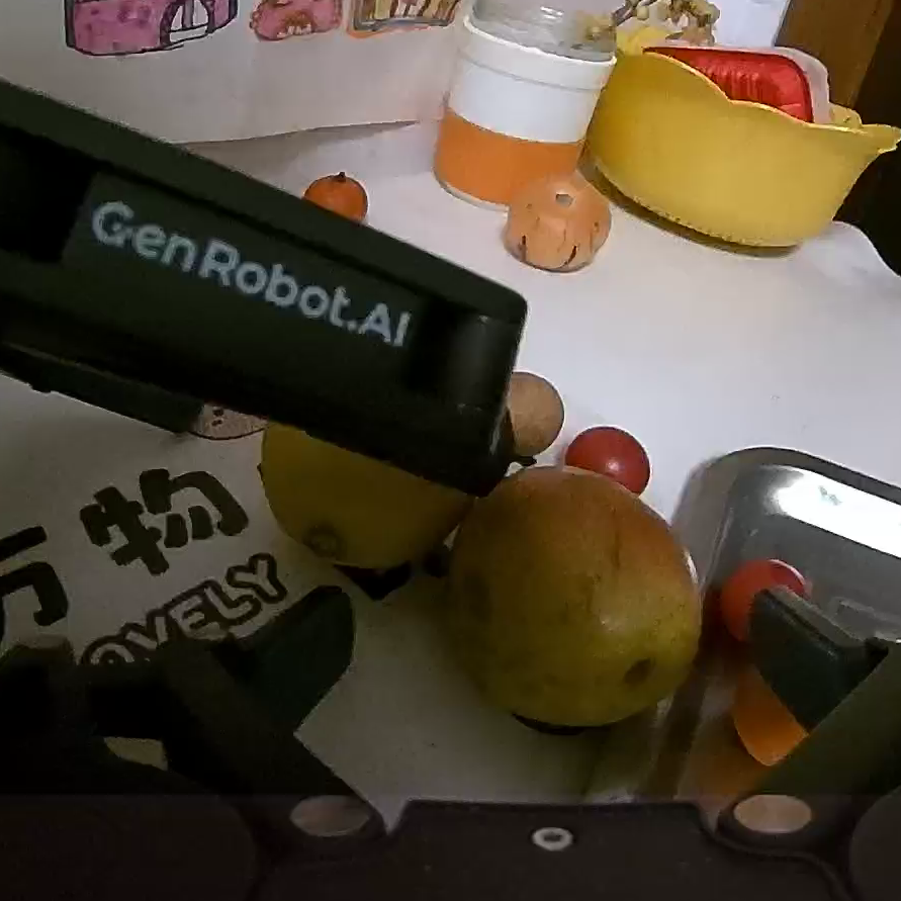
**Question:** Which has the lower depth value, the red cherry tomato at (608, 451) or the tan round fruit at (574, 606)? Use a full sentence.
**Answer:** Measured from the camera, the closer of the red cherry tomato at (608, 451) and the tan round fruit at (574, 606) is the tan round fruit.

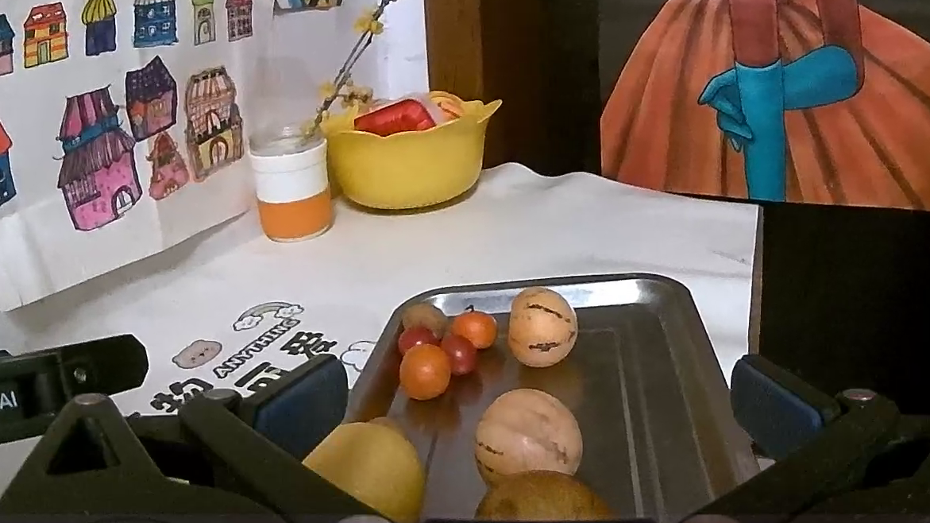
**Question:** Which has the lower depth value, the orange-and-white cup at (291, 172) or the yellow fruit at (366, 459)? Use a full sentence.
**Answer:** Measured from the camera, the closer of the orange-and-white cup at (291, 172) and the yellow fruit at (366, 459) is the yellow fruit.

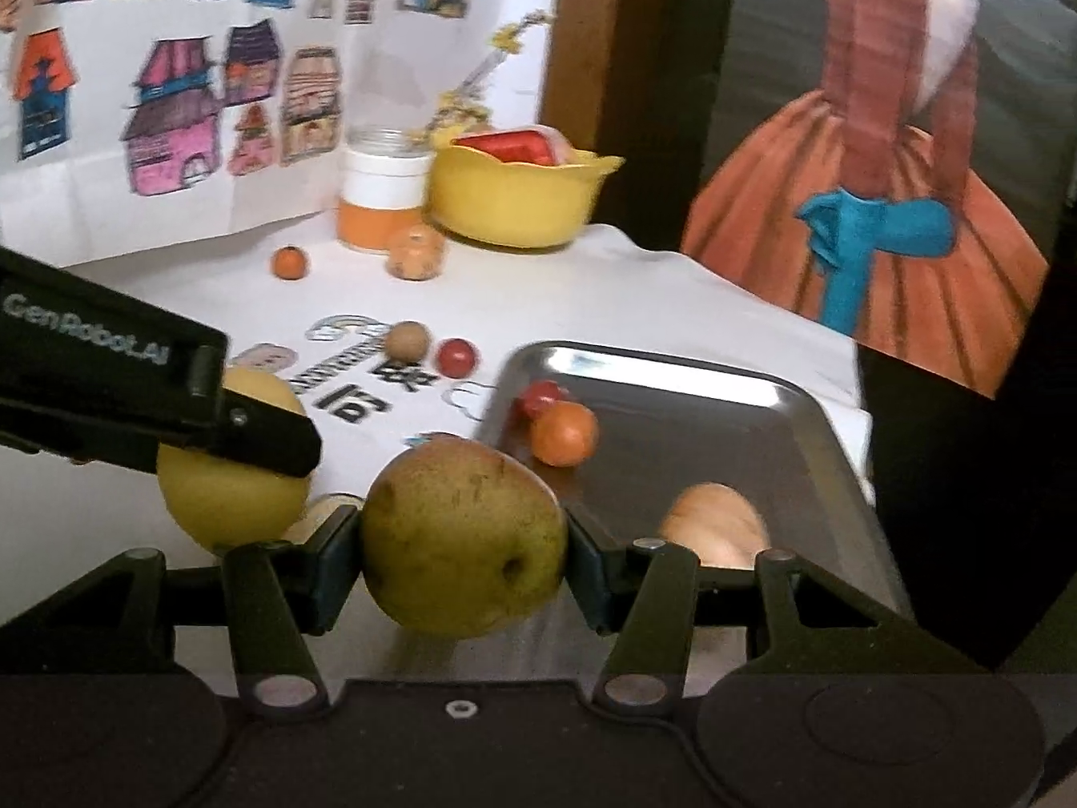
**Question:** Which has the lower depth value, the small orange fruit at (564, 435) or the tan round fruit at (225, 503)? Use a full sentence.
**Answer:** Measured from the camera, the closer of the small orange fruit at (564, 435) and the tan round fruit at (225, 503) is the tan round fruit.

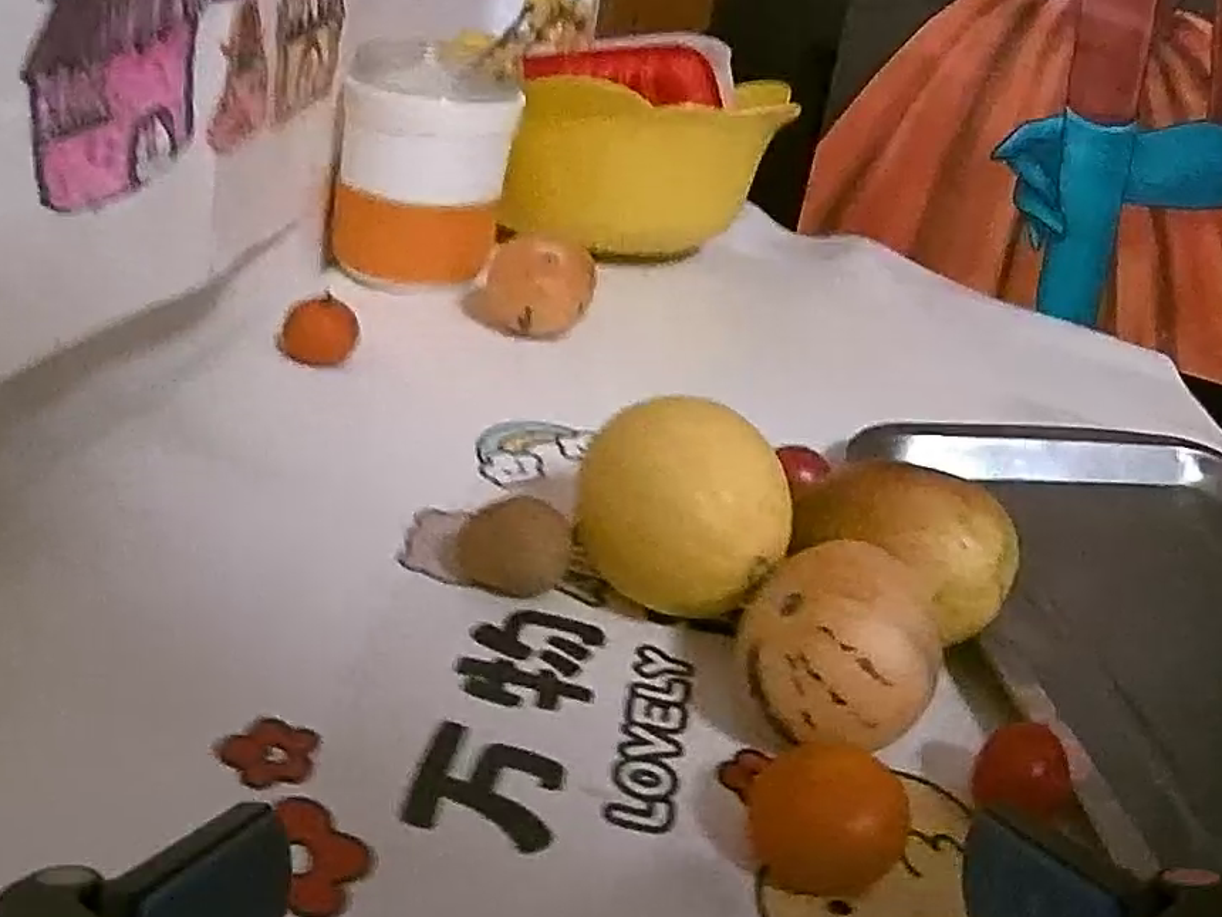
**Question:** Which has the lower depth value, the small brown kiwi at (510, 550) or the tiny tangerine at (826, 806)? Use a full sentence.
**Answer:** Measured from the camera, the closer of the small brown kiwi at (510, 550) and the tiny tangerine at (826, 806) is the tiny tangerine.

